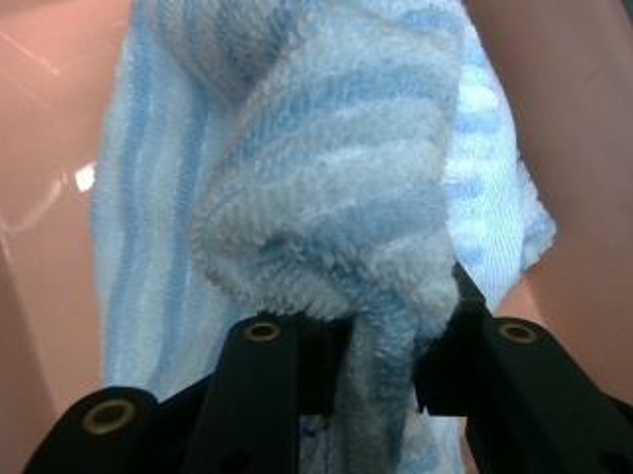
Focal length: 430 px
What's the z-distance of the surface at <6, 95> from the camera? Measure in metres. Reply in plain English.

In camera coordinates, the surface at <6, 95> has a depth of 0.158 m.

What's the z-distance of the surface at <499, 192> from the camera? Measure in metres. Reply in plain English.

In camera coordinates, the surface at <499, 192> has a depth of 0.109 m.

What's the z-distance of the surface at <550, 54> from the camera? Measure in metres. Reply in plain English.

In camera coordinates, the surface at <550, 54> has a depth of 0.123 m.

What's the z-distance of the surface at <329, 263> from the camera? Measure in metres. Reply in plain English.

In camera coordinates, the surface at <329, 263> has a depth of 0.074 m.

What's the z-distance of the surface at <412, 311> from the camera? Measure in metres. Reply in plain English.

In camera coordinates, the surface at <412, 311> has a depth of 0.073 m.

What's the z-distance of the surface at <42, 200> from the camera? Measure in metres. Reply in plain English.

In camera coordinates, the surface at <42, 200> has a depth of 0.155 m.

